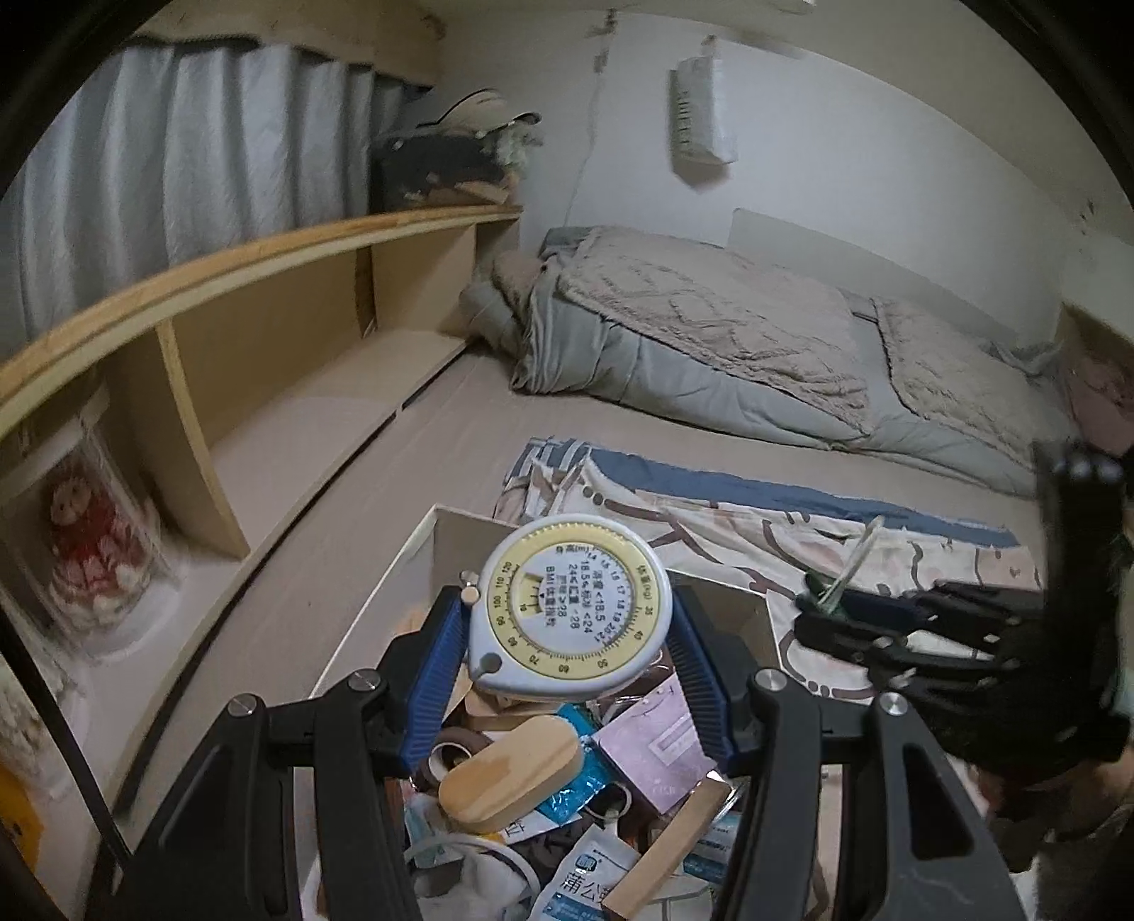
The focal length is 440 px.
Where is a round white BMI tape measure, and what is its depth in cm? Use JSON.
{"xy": [570, 605], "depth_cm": 10.8}
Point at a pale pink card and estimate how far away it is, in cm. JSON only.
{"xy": [655, 743], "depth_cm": 22.3}
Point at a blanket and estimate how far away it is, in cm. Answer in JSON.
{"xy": [716, 524], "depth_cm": 50.1}
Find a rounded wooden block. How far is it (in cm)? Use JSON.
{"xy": [507, 772], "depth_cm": 19.3}
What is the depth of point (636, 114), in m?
0.797
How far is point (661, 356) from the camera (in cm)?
73.3
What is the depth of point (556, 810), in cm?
19.3
